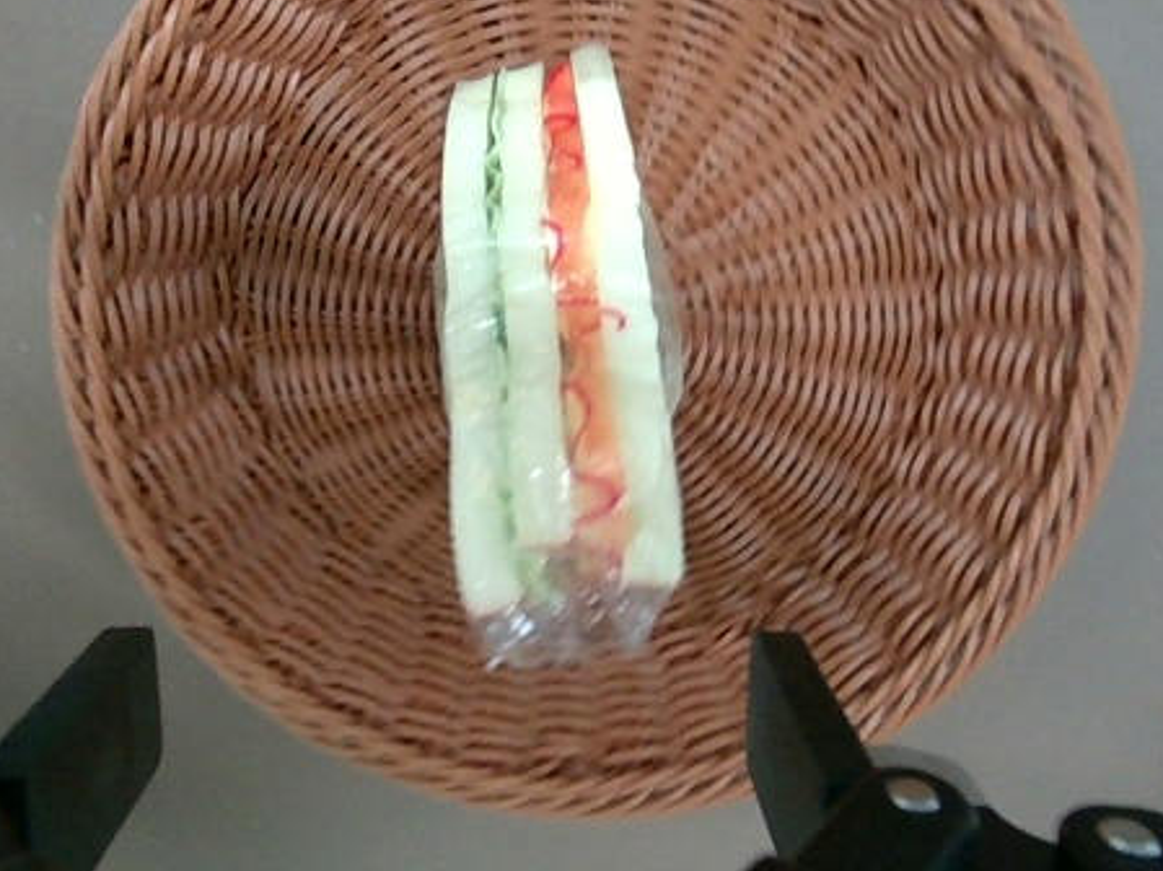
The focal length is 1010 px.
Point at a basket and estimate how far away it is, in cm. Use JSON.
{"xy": [866, 260], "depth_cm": 30.1}
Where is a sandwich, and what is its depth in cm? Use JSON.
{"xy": [558, 361], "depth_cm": 22.3}
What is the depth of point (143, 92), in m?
0.261
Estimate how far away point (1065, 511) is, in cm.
27.2
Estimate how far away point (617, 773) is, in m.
0.302
